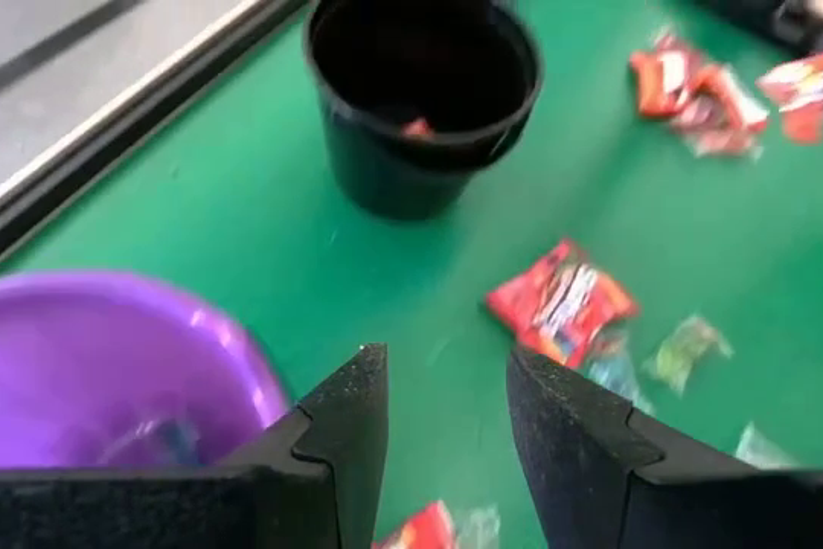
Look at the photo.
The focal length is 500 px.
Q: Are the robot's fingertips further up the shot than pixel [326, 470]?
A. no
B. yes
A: B
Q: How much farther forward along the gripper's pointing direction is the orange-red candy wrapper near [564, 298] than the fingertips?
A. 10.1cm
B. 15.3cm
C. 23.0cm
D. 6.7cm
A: C
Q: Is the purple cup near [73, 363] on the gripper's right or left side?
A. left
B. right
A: A
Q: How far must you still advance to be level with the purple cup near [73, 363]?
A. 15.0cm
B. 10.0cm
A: B
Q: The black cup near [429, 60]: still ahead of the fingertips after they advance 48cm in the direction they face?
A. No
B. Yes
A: A
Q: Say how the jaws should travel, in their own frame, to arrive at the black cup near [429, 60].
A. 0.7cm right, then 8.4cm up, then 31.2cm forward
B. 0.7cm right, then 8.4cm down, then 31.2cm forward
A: A
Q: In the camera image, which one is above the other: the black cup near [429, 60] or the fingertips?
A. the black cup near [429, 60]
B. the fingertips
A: A
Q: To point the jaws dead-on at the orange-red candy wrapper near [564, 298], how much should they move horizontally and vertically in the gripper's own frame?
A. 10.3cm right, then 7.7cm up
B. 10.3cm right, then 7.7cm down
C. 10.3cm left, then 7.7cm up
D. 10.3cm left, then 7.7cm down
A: B
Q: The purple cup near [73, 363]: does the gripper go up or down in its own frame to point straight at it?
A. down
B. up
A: A
